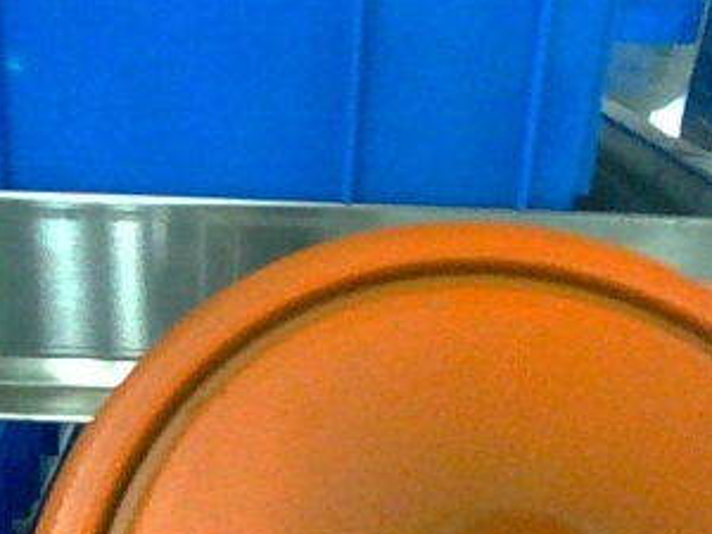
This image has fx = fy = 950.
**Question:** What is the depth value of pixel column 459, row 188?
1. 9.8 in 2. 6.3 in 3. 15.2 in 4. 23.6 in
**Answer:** 3.

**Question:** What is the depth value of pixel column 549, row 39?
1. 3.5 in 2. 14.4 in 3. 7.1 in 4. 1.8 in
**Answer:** 2.

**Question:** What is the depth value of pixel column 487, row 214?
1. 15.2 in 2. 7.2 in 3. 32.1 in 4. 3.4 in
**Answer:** 1.

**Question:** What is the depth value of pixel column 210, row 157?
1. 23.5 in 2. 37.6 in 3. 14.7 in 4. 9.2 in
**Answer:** 3.

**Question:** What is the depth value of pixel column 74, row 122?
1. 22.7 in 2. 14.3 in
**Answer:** 2.

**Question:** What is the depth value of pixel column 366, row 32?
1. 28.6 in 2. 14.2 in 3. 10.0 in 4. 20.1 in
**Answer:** 2.

